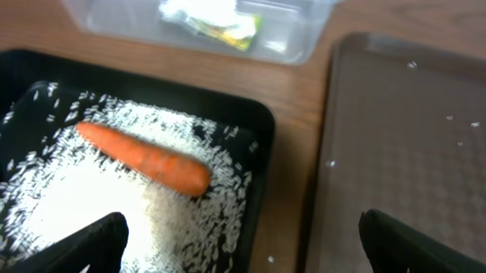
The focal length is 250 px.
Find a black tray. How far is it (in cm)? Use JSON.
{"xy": [27, 67], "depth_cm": 24.7}
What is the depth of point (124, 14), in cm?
27.4
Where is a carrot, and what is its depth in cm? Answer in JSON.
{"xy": [171, 167], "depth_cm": 20.0}
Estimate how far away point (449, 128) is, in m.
0.28
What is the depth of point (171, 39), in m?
0.30
